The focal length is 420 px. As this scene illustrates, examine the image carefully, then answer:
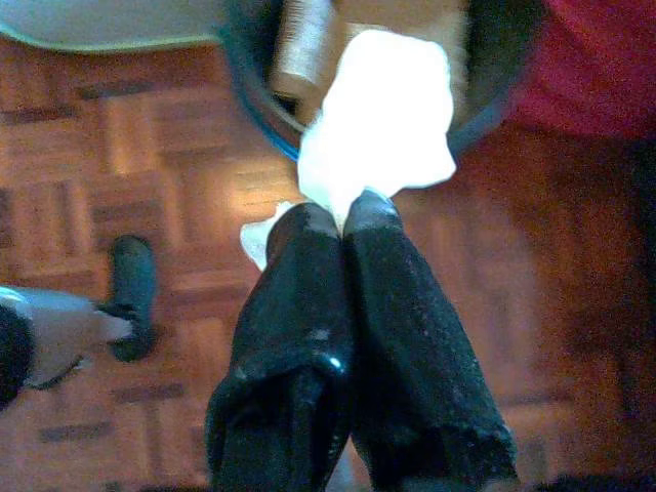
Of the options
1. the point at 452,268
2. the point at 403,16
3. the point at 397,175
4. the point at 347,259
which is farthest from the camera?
the point at 452,268

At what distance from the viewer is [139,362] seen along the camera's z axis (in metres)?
0.666

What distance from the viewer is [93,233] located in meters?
0.667

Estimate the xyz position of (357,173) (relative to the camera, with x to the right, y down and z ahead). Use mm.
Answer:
(7, -16, 99)

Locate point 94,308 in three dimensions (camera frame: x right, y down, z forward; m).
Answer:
(-0.287, 0.085, 0.495)

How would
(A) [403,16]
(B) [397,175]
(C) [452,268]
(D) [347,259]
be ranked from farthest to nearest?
(C) [452,268]
(A) [403,16]
(B) [397,175]
(D) [347,259]

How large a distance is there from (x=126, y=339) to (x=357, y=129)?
0.616 m

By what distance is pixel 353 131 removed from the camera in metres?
0.103

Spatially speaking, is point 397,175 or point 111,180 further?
point 111,180

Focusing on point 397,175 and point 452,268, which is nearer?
point 397,175

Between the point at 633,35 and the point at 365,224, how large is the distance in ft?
1.614

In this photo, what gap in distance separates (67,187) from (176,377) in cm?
36.1

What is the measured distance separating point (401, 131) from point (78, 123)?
0.719 m

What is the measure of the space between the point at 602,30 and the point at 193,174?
1.851 ft

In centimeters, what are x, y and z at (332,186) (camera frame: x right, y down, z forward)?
(0.1, -1.2, 9.4)

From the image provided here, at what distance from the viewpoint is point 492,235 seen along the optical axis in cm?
64.5

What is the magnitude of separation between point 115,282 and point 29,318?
29.5 cm

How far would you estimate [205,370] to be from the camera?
663 millimetres

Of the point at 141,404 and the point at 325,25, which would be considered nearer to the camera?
the point at 325,25

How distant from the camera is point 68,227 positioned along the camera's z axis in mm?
668

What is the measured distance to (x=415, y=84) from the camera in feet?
0.367

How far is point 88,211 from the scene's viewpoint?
2.188 feet

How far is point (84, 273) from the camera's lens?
2.188 feet
